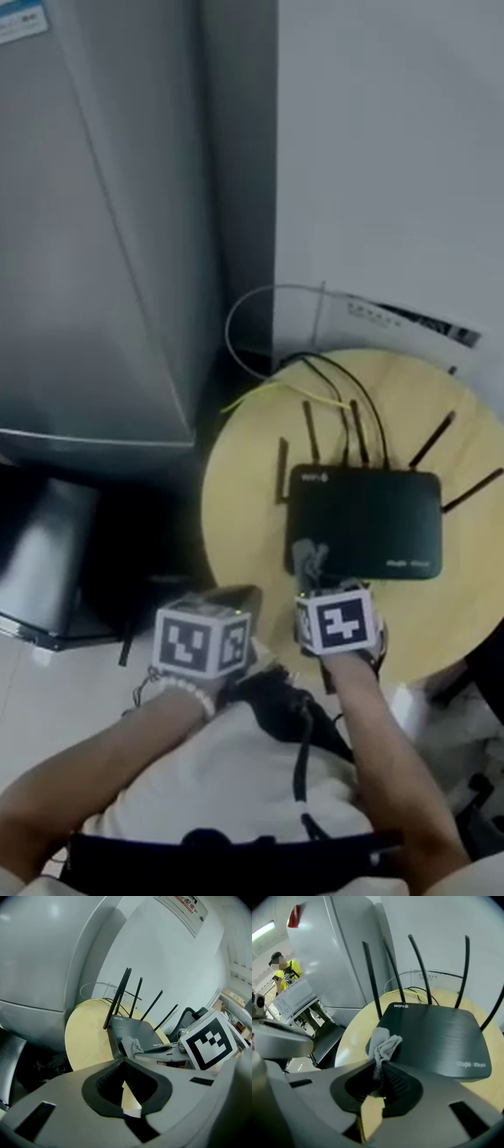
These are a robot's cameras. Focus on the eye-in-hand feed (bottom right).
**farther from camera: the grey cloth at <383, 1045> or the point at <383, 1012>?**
point at <383, 1012>

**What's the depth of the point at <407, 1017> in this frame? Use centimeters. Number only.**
16.5

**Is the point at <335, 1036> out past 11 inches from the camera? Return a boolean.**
true

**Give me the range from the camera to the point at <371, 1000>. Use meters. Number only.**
0.463

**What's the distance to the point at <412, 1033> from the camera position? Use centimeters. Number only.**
13.3

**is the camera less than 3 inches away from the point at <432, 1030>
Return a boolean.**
false

